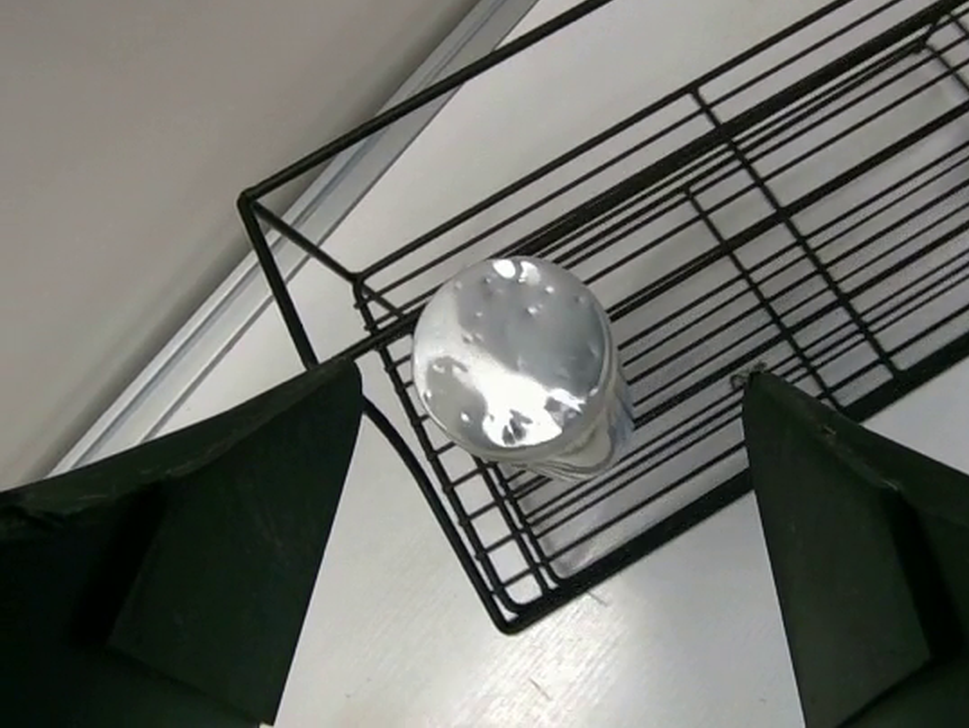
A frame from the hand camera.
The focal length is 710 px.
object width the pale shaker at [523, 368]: 2.4 inches.
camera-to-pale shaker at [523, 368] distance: 7.9 inches.
